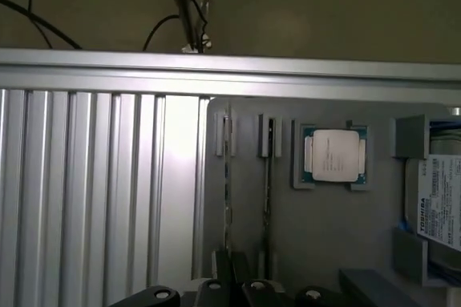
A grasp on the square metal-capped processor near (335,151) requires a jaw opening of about four centimetres.
